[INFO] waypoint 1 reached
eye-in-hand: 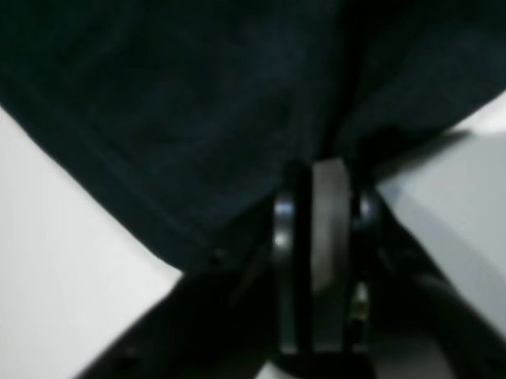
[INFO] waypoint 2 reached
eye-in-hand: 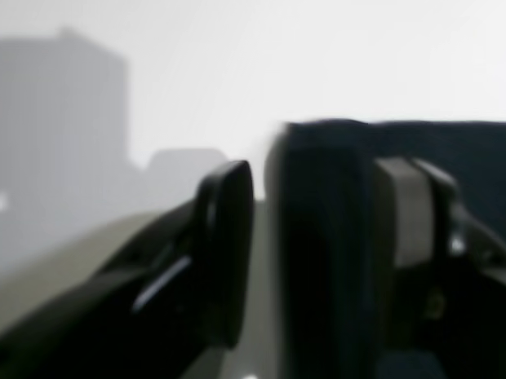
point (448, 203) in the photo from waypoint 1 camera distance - 11 cm.
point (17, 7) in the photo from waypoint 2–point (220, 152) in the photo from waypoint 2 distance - 8 cm.
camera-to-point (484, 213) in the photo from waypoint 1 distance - 11 cm.
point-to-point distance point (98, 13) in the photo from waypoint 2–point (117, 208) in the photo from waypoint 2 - 6 cm.
